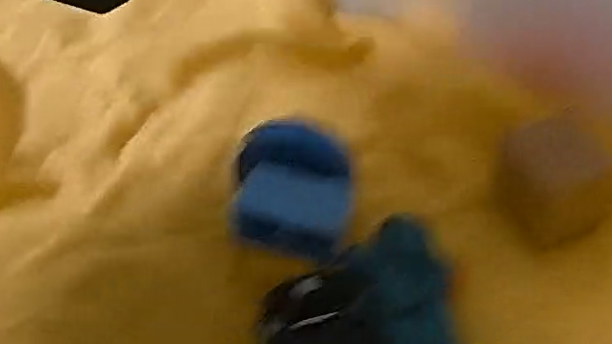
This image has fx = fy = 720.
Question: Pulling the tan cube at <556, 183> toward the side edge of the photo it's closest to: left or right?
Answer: right

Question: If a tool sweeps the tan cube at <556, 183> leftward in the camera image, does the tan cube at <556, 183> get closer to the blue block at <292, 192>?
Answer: yes

